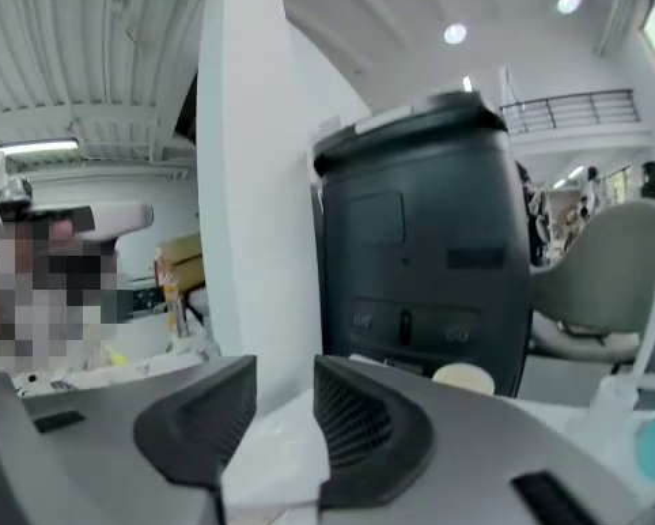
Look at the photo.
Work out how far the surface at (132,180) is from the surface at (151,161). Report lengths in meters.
0.565
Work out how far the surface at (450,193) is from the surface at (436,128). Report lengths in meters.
0.136
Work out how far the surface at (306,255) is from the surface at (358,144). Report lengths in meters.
0.292
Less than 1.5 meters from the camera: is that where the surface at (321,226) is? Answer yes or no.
yes
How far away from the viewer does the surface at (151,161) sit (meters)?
2.205
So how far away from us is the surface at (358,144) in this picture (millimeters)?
446
